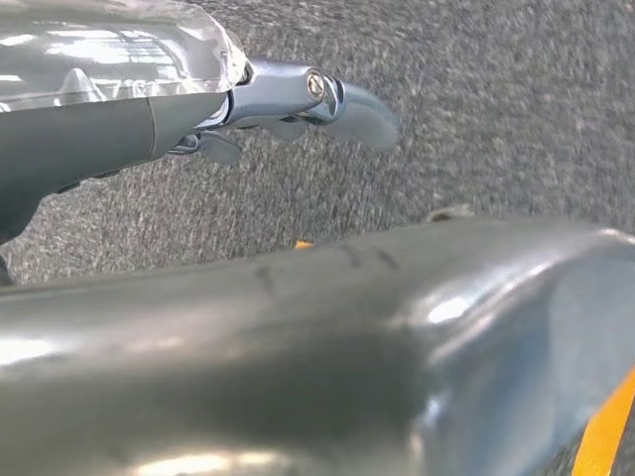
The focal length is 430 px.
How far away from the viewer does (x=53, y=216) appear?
1.094 feet

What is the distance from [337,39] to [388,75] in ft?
0.138

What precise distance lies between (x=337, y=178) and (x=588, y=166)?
0.485ft

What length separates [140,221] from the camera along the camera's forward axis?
0.318 m

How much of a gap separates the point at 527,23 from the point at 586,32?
0.032 m

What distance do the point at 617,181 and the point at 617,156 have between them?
0.015m

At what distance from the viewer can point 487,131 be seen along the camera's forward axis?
0.875 feet

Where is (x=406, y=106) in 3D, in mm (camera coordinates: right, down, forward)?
(56, -84, 275)

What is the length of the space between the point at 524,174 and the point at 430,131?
62mm

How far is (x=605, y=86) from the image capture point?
0.831 ft

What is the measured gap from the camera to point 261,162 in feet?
0.971

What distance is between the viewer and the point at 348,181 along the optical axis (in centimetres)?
28.5

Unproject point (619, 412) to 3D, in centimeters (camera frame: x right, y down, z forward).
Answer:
(17.7, 10.2, 26.1)

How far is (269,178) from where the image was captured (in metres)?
0.296

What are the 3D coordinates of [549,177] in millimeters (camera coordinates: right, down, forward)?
(137, -36, 262)

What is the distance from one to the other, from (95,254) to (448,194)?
0.873 ft

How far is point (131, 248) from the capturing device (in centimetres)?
32.0

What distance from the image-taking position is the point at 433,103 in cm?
27.2
